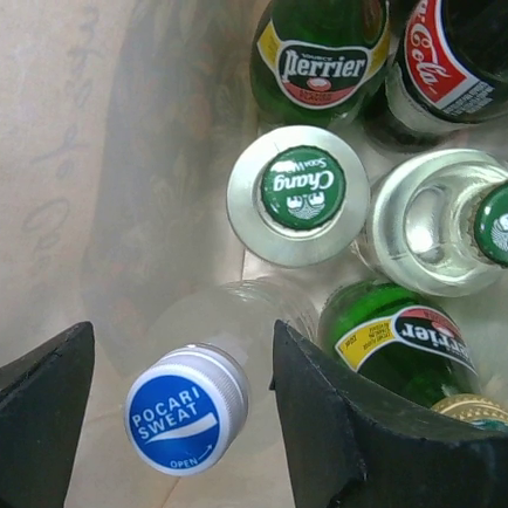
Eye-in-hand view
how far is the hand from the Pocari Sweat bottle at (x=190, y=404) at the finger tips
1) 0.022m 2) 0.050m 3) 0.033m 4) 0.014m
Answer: 3
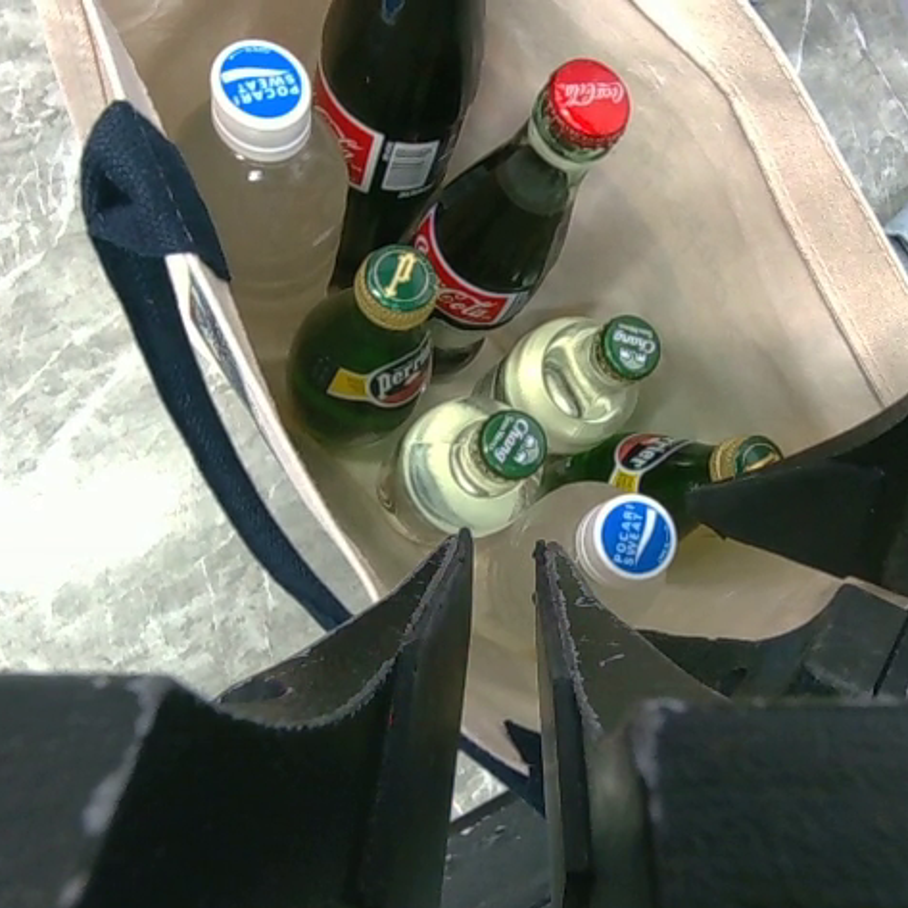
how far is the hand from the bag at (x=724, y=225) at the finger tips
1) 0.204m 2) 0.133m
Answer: 1
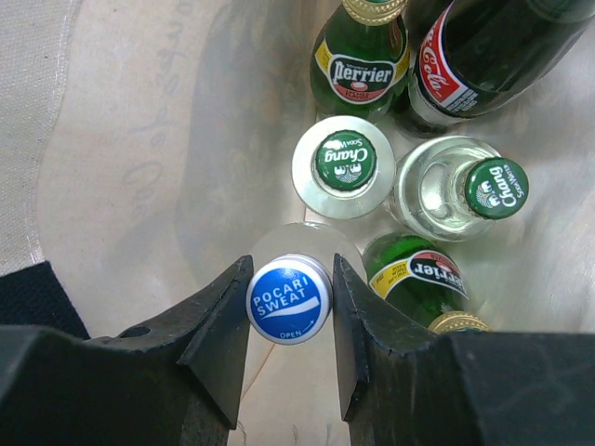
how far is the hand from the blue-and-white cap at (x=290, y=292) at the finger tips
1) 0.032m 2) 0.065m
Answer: 1
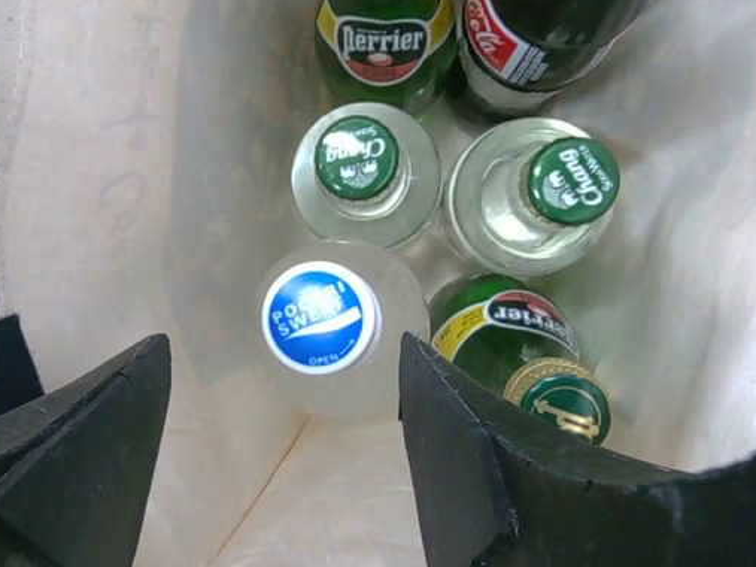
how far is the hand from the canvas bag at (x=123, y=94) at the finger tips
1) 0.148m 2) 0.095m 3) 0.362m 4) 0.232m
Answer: 2
